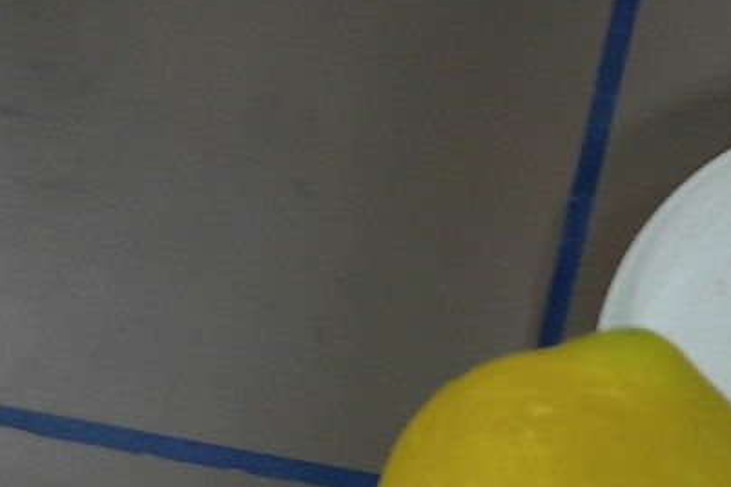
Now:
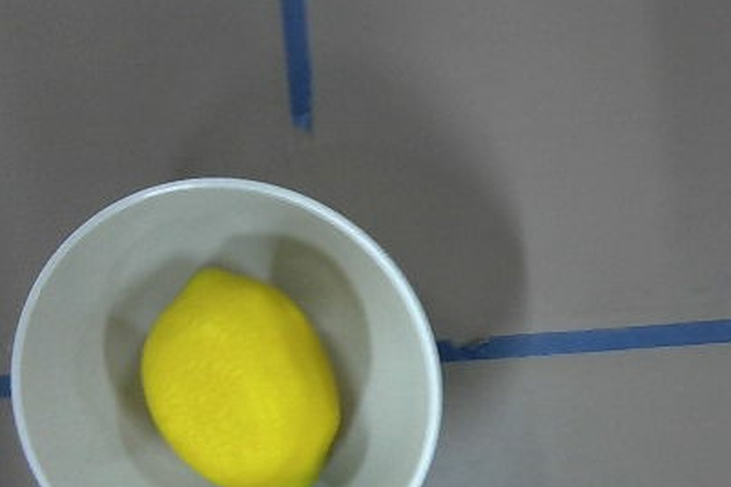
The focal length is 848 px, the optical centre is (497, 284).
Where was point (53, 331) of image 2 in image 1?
out of view
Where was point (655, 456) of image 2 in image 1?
out of view
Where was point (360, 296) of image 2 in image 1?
out of view
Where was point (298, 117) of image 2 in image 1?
out of view
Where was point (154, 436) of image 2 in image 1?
out of view
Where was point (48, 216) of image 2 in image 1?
out of view
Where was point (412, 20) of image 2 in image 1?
out of view
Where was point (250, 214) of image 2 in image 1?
out of view
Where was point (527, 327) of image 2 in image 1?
out of view
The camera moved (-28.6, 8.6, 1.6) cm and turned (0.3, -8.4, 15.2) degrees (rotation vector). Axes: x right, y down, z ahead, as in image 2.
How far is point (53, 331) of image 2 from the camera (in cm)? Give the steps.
Same point in image 1: out of view, so can't triangulate
Depth by eye ≈ 30.2 cm
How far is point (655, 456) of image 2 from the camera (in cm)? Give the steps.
Same point in image 1: out of view, so can't triangulate
Depth by eye ≈ 36.8 cm
